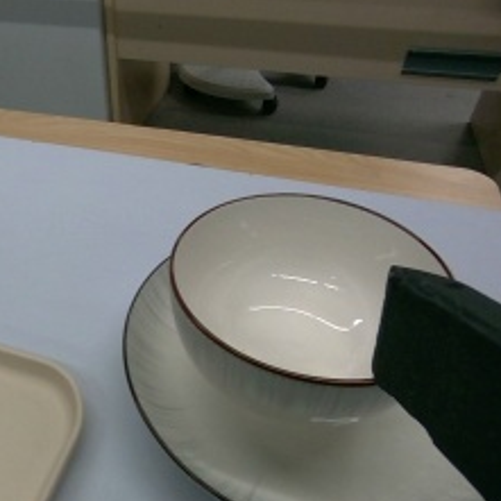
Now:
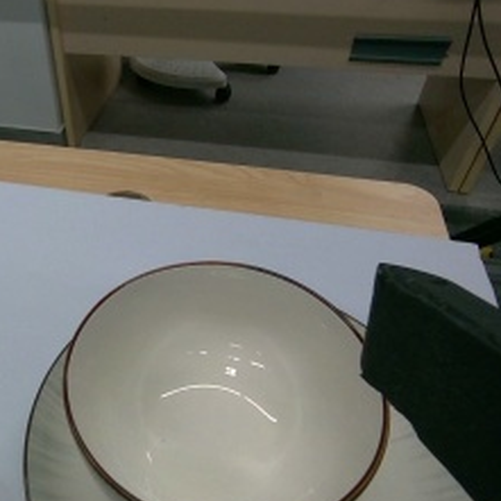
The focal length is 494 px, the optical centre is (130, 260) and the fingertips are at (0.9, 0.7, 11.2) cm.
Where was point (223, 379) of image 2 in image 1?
[300, 301]
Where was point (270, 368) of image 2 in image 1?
[344, 291]
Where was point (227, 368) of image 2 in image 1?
[304, 290]
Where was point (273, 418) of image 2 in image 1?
[344, 329]
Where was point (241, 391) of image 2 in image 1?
[316, 313]
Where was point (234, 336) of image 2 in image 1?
[312, 262]
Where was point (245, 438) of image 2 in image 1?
[320, 349]
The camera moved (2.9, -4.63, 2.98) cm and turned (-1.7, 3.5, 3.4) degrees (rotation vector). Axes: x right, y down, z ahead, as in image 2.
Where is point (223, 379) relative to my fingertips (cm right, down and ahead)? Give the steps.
Match in image 1: (300, 301)
Lens distortion: small
Corrected for the turn = (300, 301) rotated by (1.7, -3.5, -3.4) degrees = (268, 277)
Parallax in y = 277 − 379 = -102 px
Pixels from centre = 277 − 260 = 17 px
Depth = (focal length × move down − pixels from centre × move ahead) ÷ parallax = (494 × (-4.63) − 17 × 2.98) ÷ (-102) = (-2287.22 − 50.66) ÷ (-102) = -2337.88 ÷ (-102) = 22.9 cm
Right of the camera = (x − centre x) × depth ÷ focal length = (223 − 130) × 22.9 ÷ 494 = 4.3 cm
Down from the camera = (y − centre y) × depth ÷ focal length = (379 − 260) × 22.9 ÷ 494 = 5.5 cm
Offset = (right, down, depth) − fingertips = (4.3, 5.5, 22.9) − (0.9, 0.7, 11.2) = (3.4, 4.8, 11.7) cm
Is that point where the fingertips would close? no
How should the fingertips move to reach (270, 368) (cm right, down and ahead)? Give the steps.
Match in image 1: (344, 291)
Lens distortion: small
Corrected for the turn = (344, 291) rotated by (1.7, -3.5, -3.4) degrees = (310, 264)
Parallax in y = 264 − 368 = -104 px
Pixels from centre = 264 − 260 = 4 px
Depth = (focal length × move down − pixels from centre × move ahead) ÷ parallax = (494 × (-4.63) − 4 × 2.98) ÷ (-104) = (-2287.22 − 11.92) ÷ (-104) = -2299.14 ÷ (-104) = 22.1 cm
Right of the camera = (x − centre x) × depth ÷ focal length = (270 − 130) × 22.1 ÷ 494 = 6.3 cm
Down from the camera = (y − centre y) × depth ÷ focal length = (368 − 260) × 22.1 ÷ 494 = 4.8 cm
Offset = (right, down, depth) − fingertips = (6.3, 4.8, 22.1) − (0.9, 0.7, 11.2) = (5.4, 4.1, 10.9) cm
Is that point where the fingertips would close? no
